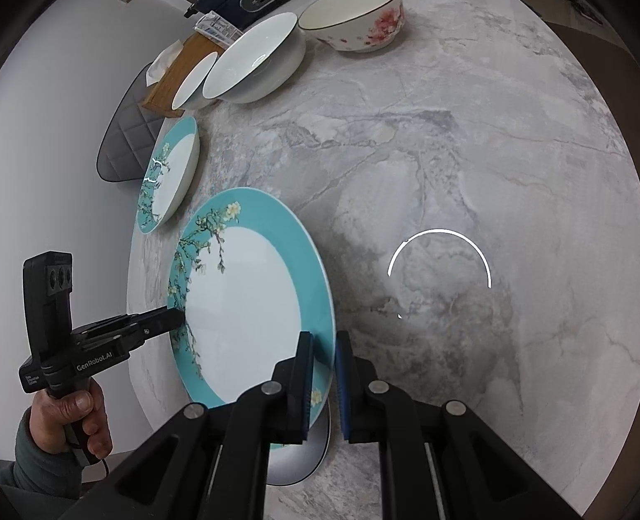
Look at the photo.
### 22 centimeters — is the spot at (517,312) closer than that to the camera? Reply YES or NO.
YES

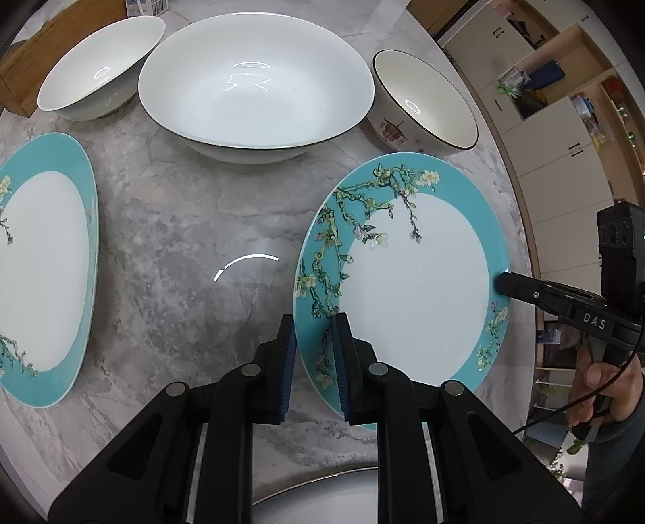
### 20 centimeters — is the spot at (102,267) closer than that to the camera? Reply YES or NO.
YES

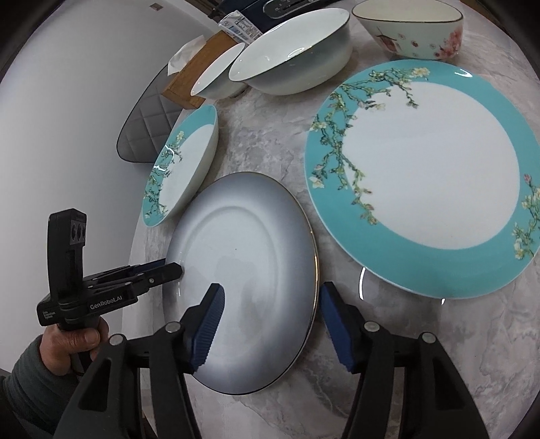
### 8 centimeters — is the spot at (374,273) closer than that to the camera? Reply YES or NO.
NO

